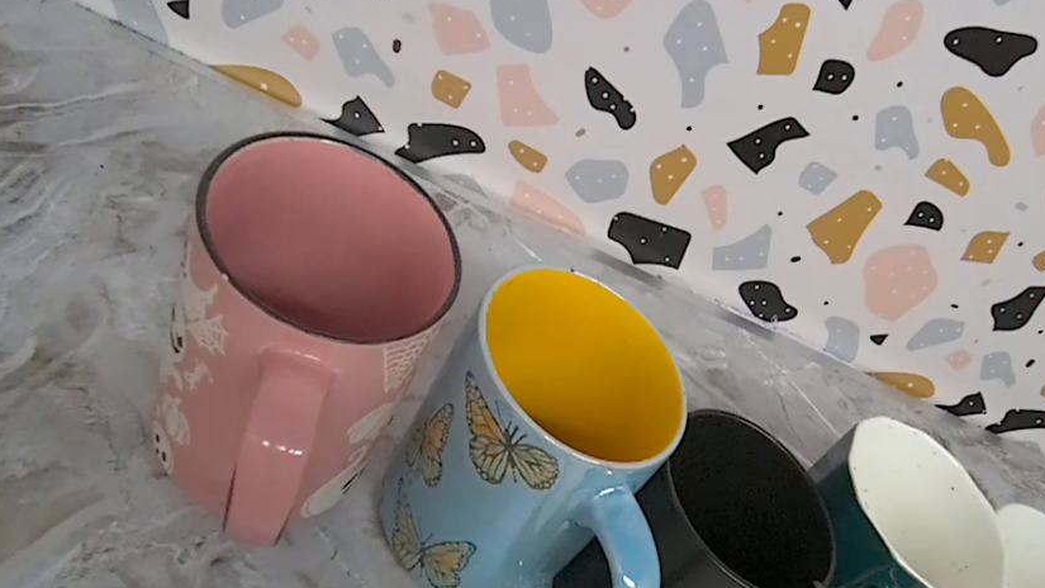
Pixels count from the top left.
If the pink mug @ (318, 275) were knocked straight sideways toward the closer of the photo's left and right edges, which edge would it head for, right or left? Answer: Left.
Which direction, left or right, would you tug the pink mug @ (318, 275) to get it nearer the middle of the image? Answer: Right.
